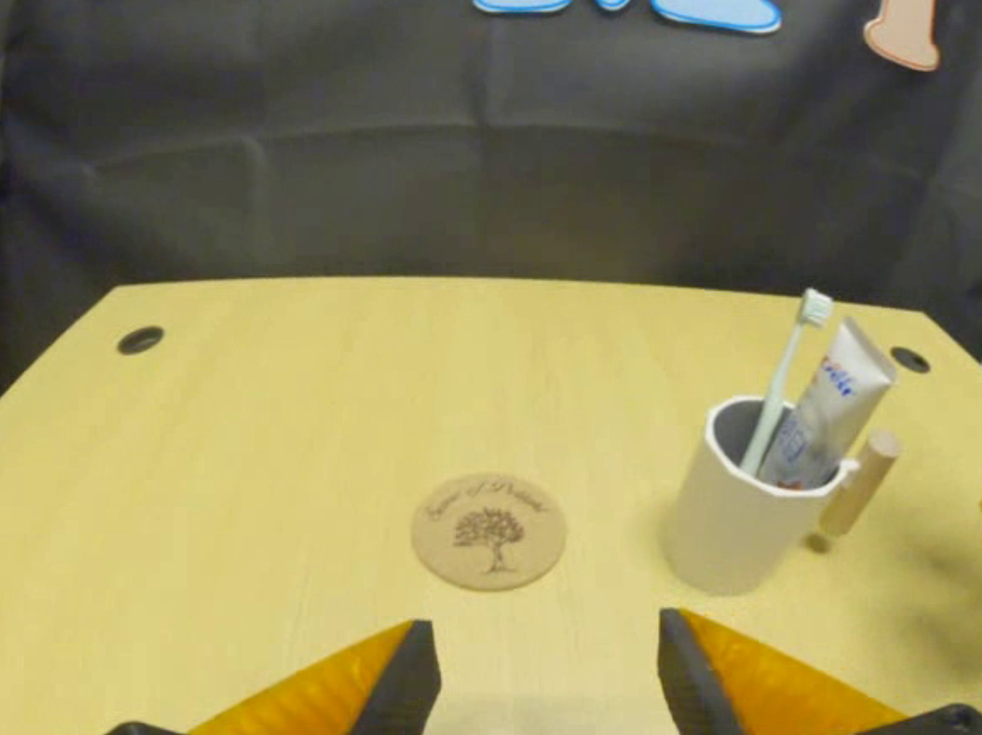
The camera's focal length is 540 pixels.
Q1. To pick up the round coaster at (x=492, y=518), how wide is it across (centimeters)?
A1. 9.6 centimeters

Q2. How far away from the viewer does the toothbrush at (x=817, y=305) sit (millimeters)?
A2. 244 millimeters

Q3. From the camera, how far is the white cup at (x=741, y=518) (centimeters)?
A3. 24.8 centimeters

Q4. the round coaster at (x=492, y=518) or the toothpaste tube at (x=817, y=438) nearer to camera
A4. The toothpaste tube

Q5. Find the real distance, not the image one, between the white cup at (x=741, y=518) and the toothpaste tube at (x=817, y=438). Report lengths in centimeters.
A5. 6.0 centimeters

